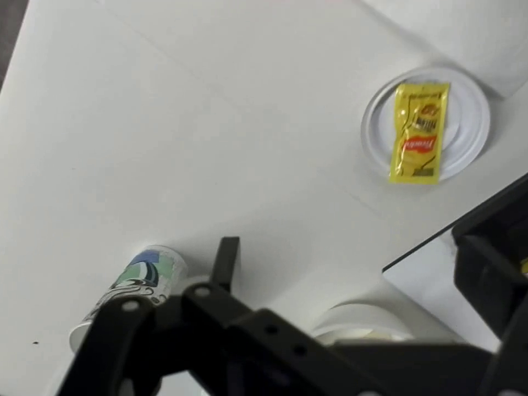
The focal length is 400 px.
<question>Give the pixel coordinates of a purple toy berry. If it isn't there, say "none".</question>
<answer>none</answer>
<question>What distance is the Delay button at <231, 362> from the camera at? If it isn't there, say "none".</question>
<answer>none</answer>
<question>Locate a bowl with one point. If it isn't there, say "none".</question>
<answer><360, 314></answer>
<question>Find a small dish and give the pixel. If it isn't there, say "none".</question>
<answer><461, 143></answer>
